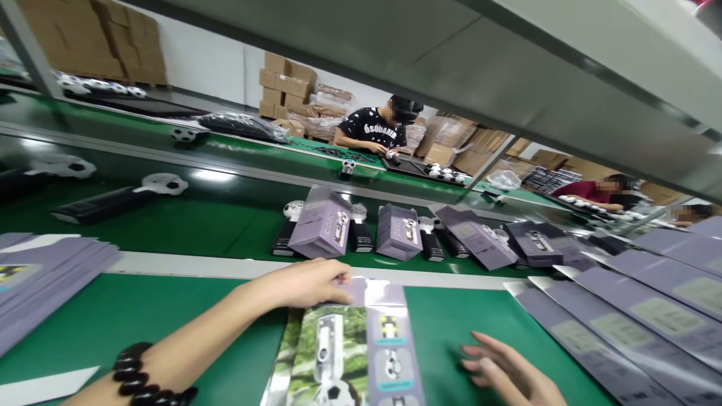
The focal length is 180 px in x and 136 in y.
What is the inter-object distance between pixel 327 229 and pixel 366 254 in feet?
0.478

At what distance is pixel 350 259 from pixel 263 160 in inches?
32.56

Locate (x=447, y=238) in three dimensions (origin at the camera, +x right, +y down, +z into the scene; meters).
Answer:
(0.239, 0.130, 0.502)

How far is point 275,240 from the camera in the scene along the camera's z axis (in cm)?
35.2

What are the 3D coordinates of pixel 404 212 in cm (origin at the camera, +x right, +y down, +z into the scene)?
(12.3, 3.4, 51.8)

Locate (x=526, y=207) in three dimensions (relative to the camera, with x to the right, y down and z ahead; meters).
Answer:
(1.122, 0.042, 1.184)

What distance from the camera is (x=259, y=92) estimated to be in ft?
15.564

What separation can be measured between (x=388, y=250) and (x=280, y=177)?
46.0 centimetres

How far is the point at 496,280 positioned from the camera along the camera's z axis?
0.420 meters

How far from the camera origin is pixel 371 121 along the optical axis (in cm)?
123.1

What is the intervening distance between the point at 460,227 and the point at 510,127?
3.050 feet

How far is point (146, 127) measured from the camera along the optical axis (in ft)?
2.614

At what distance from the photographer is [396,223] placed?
17.40 inches

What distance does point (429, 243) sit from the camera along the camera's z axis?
47.0 cm

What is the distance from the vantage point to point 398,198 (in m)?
0.644

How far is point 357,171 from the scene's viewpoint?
1219mm

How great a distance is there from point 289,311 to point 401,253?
24.1 centimetres

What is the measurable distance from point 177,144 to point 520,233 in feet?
4.239
